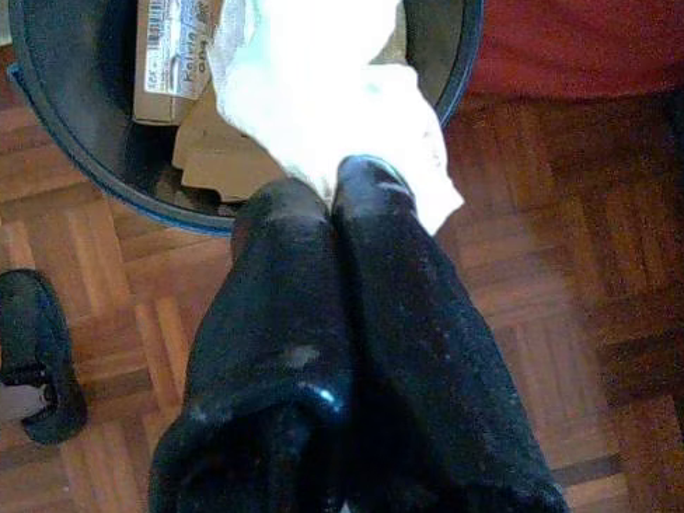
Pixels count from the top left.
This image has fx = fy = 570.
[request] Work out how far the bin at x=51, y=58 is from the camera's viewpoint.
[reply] roughly 36.0 cm
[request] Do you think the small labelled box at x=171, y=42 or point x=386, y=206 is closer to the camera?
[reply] point x=386, y=206
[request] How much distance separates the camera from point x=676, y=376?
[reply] roughly 66.7 cm
